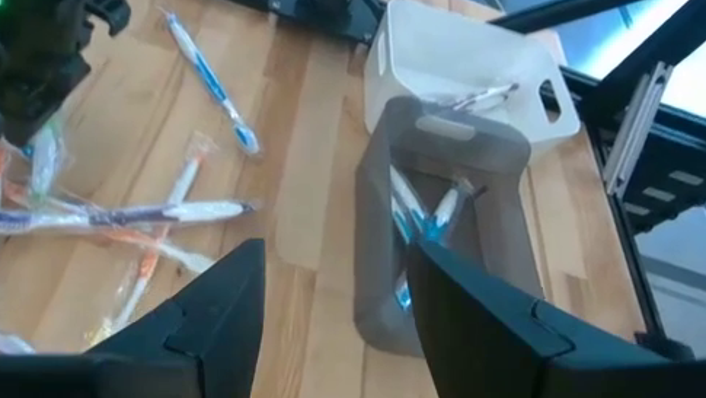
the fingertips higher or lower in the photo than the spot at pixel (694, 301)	higher
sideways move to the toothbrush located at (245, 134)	6.1 cm to the left
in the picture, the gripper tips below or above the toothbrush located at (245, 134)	below
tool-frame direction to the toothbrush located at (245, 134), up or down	down
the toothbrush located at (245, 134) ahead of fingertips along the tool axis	31.1 cm
